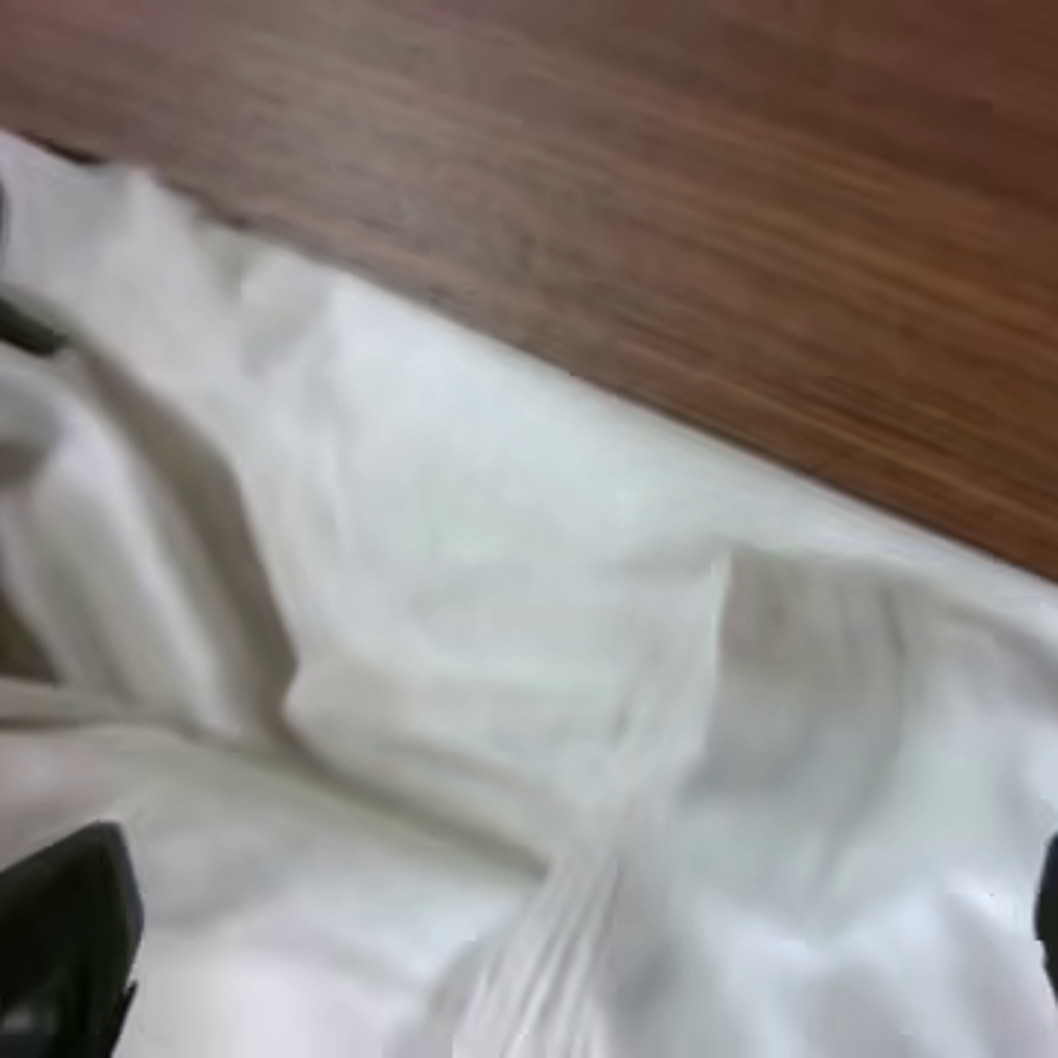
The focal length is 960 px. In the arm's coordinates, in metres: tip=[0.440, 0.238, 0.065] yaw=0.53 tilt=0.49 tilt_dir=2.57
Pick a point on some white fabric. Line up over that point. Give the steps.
White fabric: at (562, 677)
Where the gripper would land: (703, 731)
Offset right in the image ≈ -0.025 m
Offset up in the image ≈ 0.008 m
Image right, in the arm's axes = (cos(yaw), sin(yaw)) = (cos(0.53), sin(0.53)) = (0.863, 0.506)
Image up, in the arm's axes = (-sin(yaw), cos(yaw)) = (-0.506, 0.863)
Move = offset right × image right + offset up × image up = -0.025 × (0.863, 0.506) + 0.008 × (-0.506, 0.863) = (-0.026, -0.006) m
Target = tip + move = (0.440, 0.238) + (-0.026, -0.006) = (0.414, 0.232) m
Length of the move = √((-0.026)² + (-0.006)²) = 0.027 m
Lined up already (within 0.02 m)? 0.027 ≥ 0.02, so no
